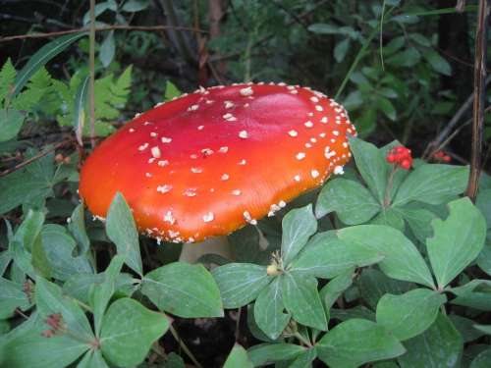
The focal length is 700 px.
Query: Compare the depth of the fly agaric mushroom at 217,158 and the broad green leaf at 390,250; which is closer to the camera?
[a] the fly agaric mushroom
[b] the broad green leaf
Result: [b]
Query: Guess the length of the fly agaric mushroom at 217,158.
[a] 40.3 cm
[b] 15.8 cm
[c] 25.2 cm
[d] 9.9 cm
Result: [b]
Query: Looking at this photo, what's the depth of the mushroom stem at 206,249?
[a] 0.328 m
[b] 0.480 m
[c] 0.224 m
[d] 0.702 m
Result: [b]
